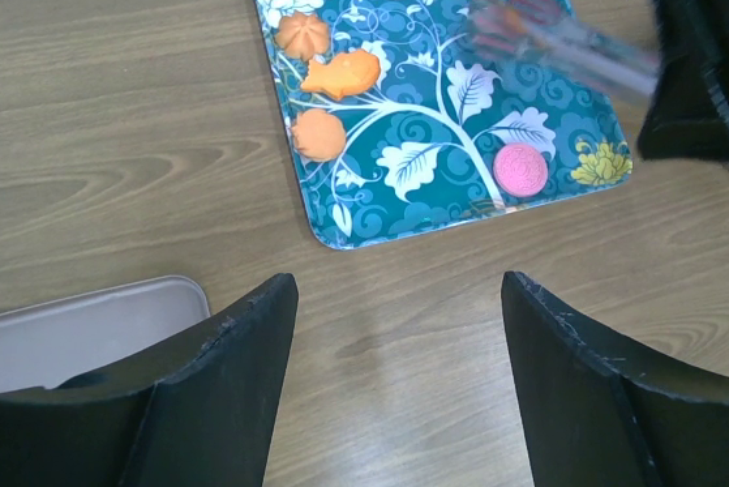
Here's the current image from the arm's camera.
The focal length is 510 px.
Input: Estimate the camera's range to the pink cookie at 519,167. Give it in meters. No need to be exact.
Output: It's about 0.40 meters away.
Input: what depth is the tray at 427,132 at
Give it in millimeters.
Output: I'd say 397 millimeters.
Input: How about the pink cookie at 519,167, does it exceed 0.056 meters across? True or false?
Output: False
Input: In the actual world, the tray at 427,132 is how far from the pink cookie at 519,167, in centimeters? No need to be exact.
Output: Straight line: 8 centimeters.
